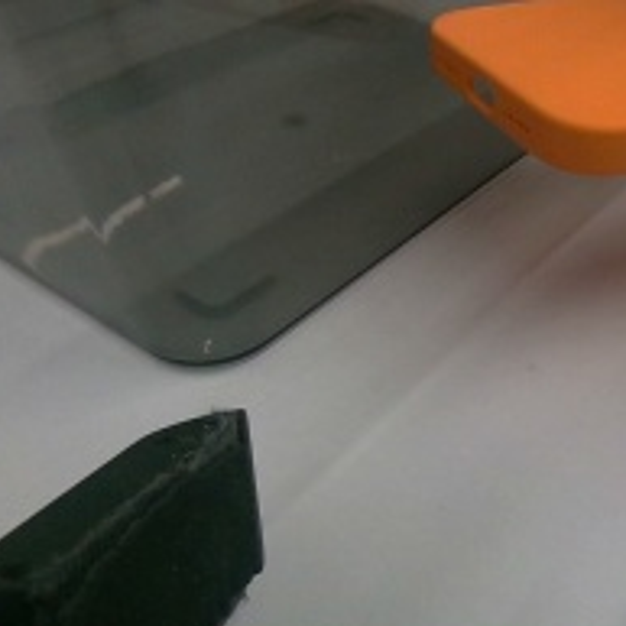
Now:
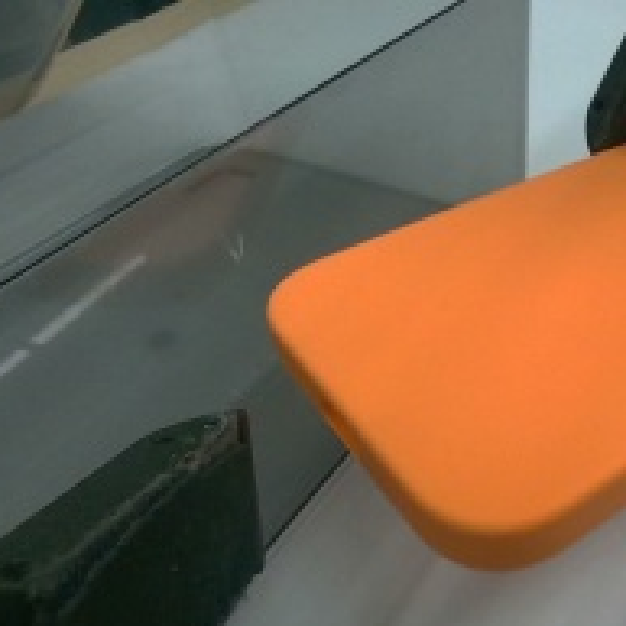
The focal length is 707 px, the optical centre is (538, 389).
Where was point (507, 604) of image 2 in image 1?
[573, 321]
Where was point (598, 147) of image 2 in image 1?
out of view
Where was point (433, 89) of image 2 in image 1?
out of view
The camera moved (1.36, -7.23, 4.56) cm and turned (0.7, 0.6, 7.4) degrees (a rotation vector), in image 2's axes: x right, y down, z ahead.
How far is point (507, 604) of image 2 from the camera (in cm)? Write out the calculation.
Same point in image 1: (573, 321)
Lens distortion: small
With the camera's turn undone = (573, 321) rotated by (-0.7, -0.6, -7.4) degrees = (557, 326)
Disparity in y = 326 - 604 = -278 px
Pixels from centre = 326 - 389 = -63 px
Depth = (focal length * move down - pixels from centre * move ahead) / disparity = (707 * (-7.23) - (-63) * 4.56) / (-278) = (-5111.61 - (-287.28)) / (-278) = -4824.33 / (-278) = 17.4 cm
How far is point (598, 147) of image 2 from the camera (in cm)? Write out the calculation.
Same point in image 1: out of view, so can't triangulate
Estimated depth ~ 17.0 cm
